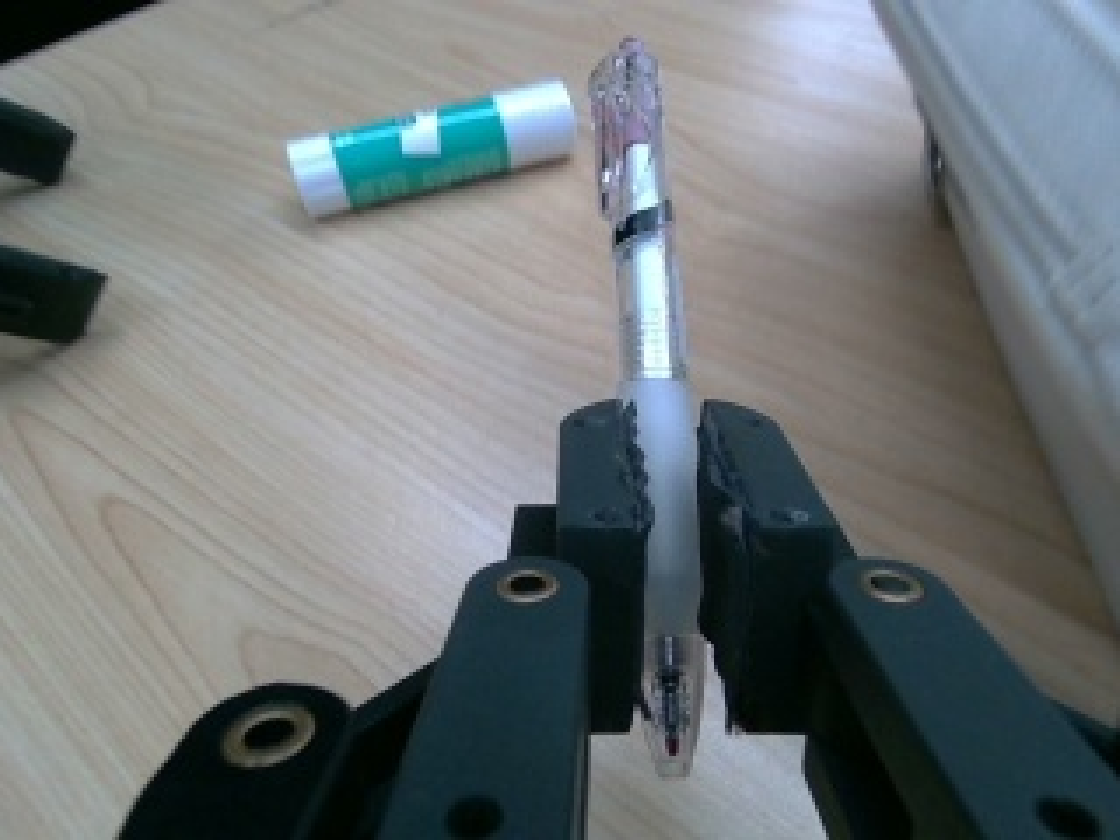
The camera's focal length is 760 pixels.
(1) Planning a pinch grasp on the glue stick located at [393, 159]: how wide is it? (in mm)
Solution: I'd put it at 26 mm.
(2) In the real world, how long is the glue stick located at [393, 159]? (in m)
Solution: That's around 0.09 m.
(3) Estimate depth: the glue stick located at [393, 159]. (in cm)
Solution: 25 cm.
